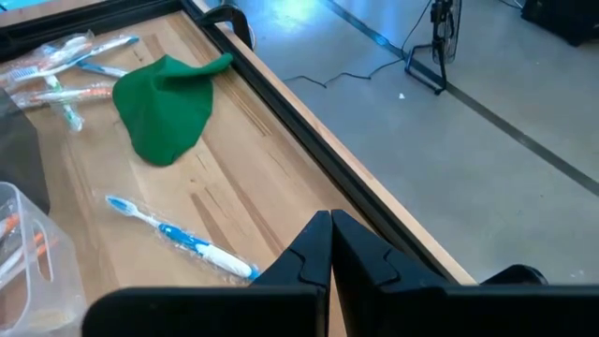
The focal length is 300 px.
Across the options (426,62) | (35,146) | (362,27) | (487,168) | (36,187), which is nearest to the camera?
(36,187)

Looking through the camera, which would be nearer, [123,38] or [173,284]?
[173,284]

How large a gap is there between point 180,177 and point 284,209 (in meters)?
0.13

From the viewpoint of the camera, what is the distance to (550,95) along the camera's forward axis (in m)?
1.77

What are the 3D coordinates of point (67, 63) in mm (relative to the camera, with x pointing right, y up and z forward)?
(-362, 159, 454)

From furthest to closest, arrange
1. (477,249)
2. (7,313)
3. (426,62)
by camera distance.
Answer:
1. (426,62)
2. (477,249)
3. (7,313)

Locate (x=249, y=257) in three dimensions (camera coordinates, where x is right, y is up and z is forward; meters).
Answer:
(-0.054, -0.086, 0.290)

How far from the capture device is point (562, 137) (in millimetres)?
1565

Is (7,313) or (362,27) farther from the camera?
(362,27)

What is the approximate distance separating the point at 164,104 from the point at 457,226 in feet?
4.09

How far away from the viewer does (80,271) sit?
28.2 centimetres

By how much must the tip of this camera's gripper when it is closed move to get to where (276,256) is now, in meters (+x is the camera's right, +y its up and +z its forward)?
(-0.038, -0.067, 0.181)

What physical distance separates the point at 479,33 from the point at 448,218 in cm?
162.0

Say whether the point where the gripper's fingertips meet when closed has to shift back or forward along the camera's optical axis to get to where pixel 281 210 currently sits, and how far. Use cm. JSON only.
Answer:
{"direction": "forward", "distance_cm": 21.1}

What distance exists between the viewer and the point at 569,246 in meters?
1.21

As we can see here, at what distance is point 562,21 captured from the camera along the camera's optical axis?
2101mm

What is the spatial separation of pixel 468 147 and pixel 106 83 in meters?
1.55

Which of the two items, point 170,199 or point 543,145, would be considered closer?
point 170,199

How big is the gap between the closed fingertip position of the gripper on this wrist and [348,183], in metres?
0.22

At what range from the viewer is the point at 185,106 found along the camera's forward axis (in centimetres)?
38.0

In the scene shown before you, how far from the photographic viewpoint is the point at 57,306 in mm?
245

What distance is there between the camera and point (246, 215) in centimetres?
31.7

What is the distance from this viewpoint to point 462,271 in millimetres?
273

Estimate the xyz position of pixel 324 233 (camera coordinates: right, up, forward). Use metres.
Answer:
(0.005, -0.018, 0.082)

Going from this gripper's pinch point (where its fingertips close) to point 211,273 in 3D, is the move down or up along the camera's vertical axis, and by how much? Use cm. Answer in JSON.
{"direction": "down", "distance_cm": 8.0}

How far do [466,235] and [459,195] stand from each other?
19.5 centimetres

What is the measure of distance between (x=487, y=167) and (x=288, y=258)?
5.343 ft
